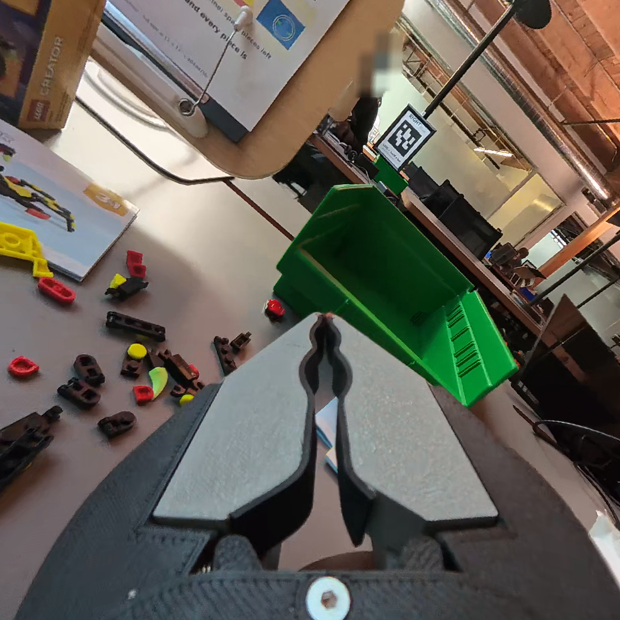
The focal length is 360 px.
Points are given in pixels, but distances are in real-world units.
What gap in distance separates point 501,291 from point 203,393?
1.86m

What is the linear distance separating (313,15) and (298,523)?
372mm

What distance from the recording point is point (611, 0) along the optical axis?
13.704ft

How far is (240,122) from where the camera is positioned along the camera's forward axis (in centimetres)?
31.4

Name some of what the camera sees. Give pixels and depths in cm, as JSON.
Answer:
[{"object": "green bin", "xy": [386, 293], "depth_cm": 57.1}, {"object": "yellow plate", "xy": [6, 246], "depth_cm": 18.0}]

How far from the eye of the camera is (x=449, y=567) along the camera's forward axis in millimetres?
53

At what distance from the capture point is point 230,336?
248 millimetres

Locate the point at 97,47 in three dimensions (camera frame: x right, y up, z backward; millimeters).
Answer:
(-143, 175, -282)

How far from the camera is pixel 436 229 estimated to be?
1.62m

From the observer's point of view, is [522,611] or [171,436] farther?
[171,436]

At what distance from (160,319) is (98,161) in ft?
0.53

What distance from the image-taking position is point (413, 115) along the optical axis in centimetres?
228.8

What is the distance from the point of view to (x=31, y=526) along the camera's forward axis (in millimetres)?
111

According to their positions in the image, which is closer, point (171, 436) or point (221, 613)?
point (221, 613)

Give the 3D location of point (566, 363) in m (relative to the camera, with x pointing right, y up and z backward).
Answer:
(0.457, -0.100, -0.612)

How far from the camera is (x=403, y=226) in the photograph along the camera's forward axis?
543 mm

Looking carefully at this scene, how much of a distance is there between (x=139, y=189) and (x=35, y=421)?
225 millimetres
